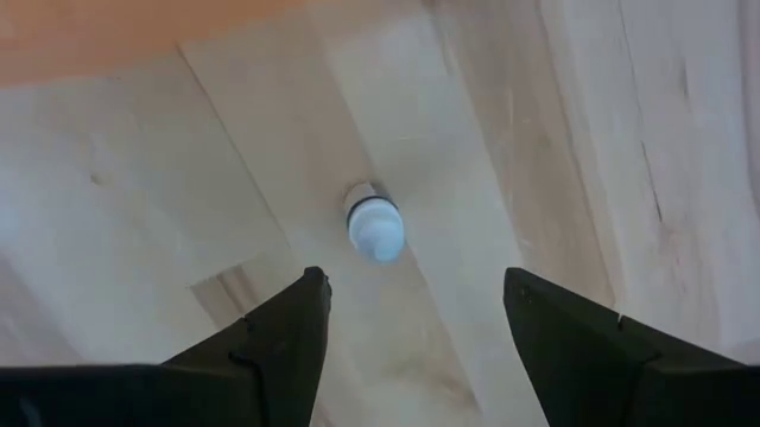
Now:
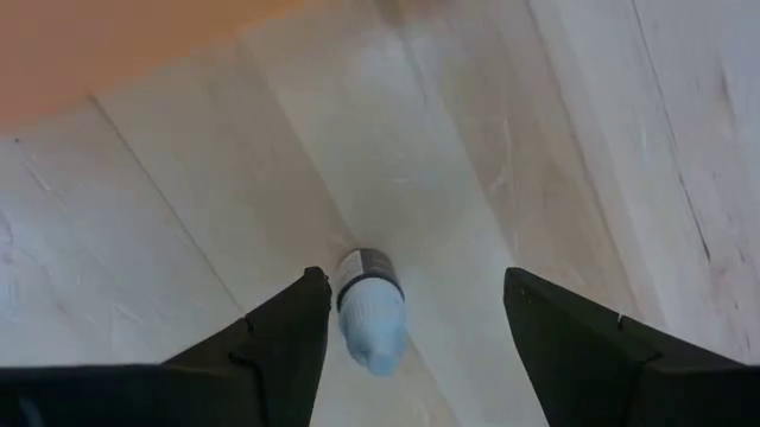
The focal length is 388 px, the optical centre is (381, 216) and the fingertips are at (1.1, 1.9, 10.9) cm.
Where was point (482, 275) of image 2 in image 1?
[476, 215]
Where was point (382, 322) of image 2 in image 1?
[385, 227]
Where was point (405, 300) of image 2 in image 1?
[403, 221]
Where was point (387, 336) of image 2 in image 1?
[388, 236]
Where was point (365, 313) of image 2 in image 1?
[370, 221]
